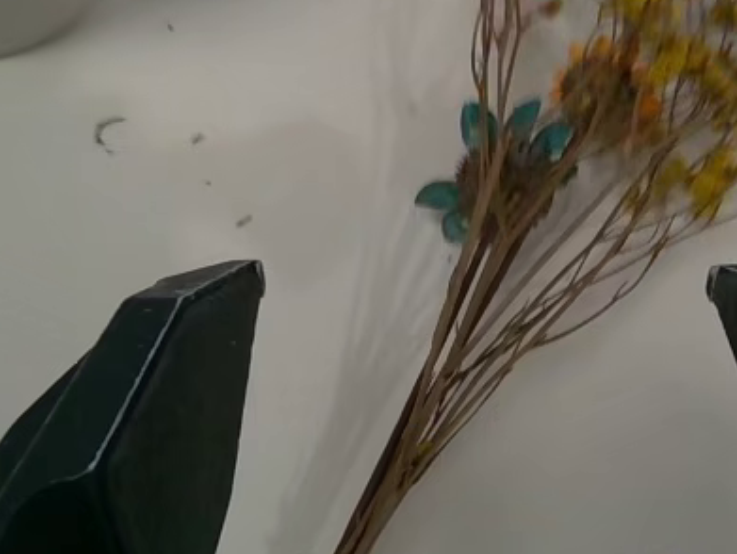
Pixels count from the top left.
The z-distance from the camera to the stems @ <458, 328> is 18.7 cm.
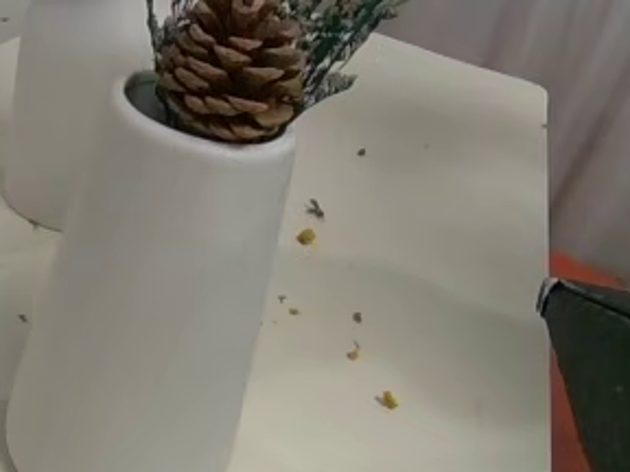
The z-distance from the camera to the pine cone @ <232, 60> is 21.5 cm.
